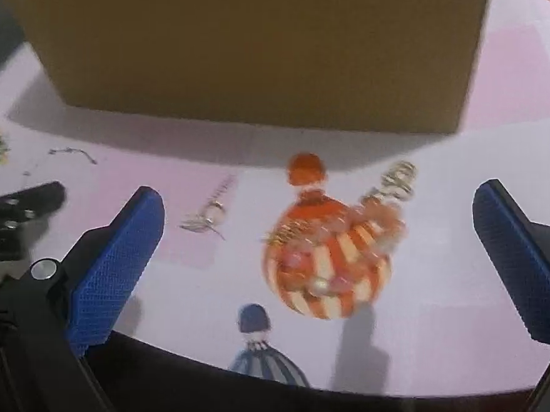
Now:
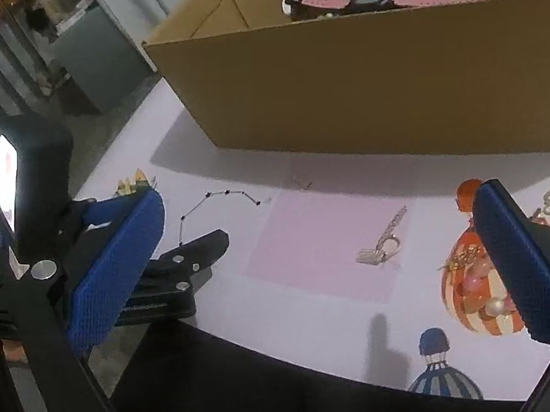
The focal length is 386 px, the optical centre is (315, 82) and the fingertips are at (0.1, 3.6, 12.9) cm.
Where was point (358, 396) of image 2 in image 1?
[185, 372]
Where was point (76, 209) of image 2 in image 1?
out of view
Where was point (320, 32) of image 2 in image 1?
out of view
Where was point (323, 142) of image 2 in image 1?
[161, 104]
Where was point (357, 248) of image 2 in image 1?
[182, 213]
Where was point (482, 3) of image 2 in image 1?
out of view
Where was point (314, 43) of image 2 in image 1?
out of view
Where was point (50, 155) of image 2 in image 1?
out of view
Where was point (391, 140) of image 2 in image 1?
[226, 106]
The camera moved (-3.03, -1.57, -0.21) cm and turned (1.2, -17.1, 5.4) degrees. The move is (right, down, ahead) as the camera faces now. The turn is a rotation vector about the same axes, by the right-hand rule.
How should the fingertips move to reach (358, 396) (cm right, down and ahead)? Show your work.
Same point in image 1: (185, 372)
Lens distortion: too large to triangulate
Depth by eye ~ 14.2 cm
Right of the camera ~ 2.1 cm
Down from the camera ~ 15.4 cm
From the fingertips = (right, down, depth) - fingertips = (2.1, 15.4, 14.2) - (0.1, 3.6, 12.9) = (2.0, 11.8, 1.3) cm
Between the fingers? no
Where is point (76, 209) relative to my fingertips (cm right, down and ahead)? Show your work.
Same point in image 1: out of view, so can't triangulate
Depth by eye ~ 23.8 cm
Right of the camera ~ -17.9 cm
Down from the camera ~ 9.5 cm
From the fingertips = (right, down, depth) - fingertips = (-17.9, 9.5, 23.8) - (0.1, 3.6, 12.9) = (-18.0, 5.9, 10.9) cm
Between the fingers? no
